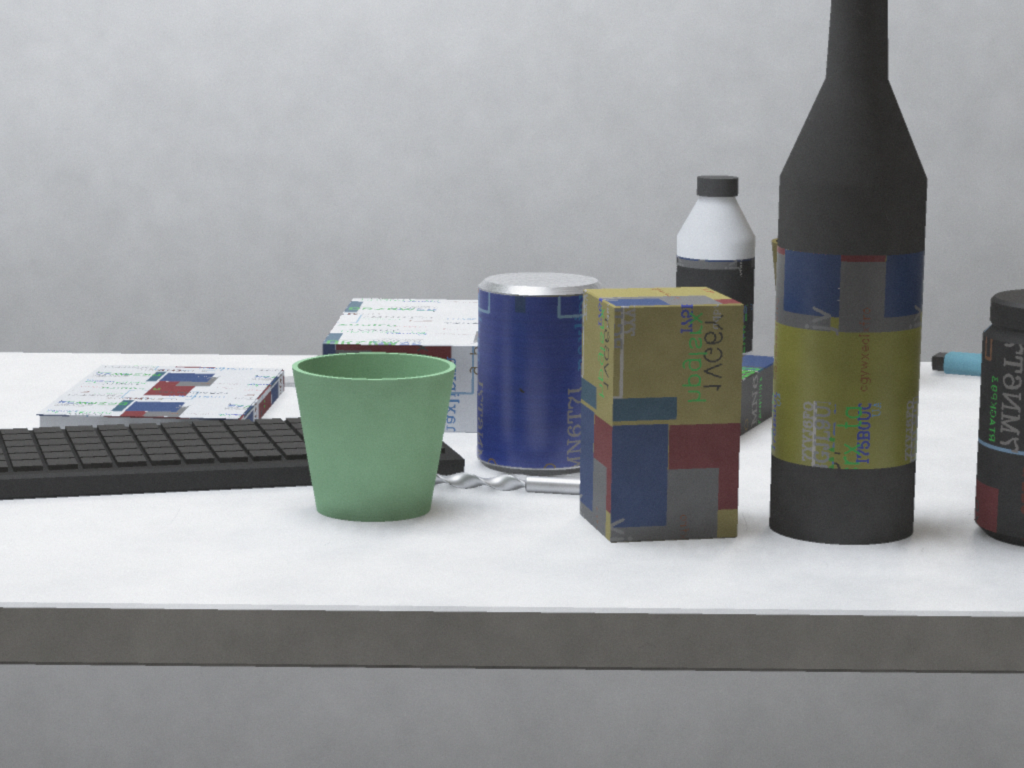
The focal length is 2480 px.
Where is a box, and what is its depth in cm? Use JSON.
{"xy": [660, 413], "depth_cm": 127.0}
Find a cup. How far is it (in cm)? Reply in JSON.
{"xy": [373, 431], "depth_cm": 130.0}
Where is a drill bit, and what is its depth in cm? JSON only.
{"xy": [514, 483], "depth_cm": 139.2}
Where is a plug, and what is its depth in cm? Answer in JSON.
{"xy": [957, 363], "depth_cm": 179.1}
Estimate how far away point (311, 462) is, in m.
1.328
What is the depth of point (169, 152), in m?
2.156
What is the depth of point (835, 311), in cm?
125.9
